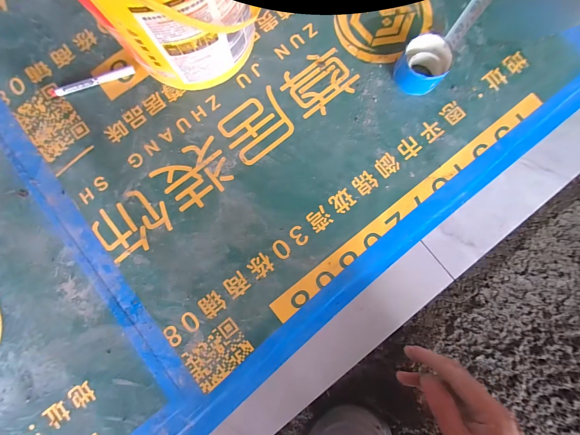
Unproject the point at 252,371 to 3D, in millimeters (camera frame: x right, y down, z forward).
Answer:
(-57, 234, 385)

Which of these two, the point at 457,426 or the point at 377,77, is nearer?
the point at 457,426

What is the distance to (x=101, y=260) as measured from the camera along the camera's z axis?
402 mm

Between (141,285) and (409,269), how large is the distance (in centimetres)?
42.1

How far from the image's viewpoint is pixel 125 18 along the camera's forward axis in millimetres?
286

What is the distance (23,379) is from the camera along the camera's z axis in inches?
14.94

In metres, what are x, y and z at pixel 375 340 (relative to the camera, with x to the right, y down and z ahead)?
(0.130, 0.188, 0.385)

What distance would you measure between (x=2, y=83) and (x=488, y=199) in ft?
2.737

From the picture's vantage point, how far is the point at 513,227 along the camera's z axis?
1.301ft

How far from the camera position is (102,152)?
0.417 m

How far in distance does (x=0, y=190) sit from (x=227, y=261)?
0.391m

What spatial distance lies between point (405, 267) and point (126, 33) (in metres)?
0.495

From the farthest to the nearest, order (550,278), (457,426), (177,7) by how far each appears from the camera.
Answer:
(550,278)
(177,7)
(457,426)

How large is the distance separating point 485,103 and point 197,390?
2.098 feet

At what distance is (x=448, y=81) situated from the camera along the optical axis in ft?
1.368

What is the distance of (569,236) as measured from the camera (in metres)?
0.395

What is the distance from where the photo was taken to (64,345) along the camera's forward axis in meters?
0.390

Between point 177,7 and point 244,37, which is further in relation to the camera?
point 244,37

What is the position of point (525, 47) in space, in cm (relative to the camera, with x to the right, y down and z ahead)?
(38.8, -28.1, 41.8)

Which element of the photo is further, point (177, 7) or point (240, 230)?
point (240, 230)

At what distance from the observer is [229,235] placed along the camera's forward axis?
1.320 feet

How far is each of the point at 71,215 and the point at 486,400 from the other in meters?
0.597

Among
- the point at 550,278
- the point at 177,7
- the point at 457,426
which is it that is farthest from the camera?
the point at 550,278
